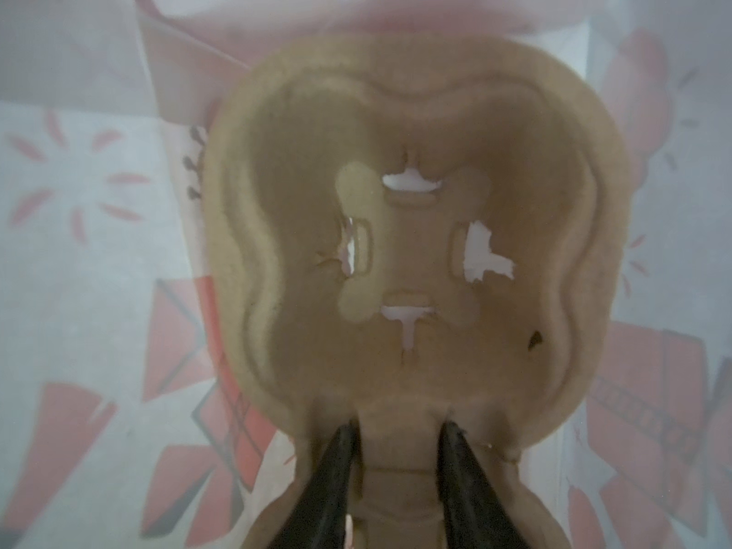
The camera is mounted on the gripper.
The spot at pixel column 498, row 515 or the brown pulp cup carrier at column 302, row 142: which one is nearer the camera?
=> the spot at pixel column 498, row 515
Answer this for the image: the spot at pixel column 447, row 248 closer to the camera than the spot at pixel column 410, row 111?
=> no
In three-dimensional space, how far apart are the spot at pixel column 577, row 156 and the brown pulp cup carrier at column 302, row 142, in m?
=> 0.073 metres
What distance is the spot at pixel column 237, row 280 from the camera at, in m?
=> 0.085 metres
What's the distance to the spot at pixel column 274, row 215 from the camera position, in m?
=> 0.087 metres
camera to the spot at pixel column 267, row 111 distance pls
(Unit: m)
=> 0.076 metres
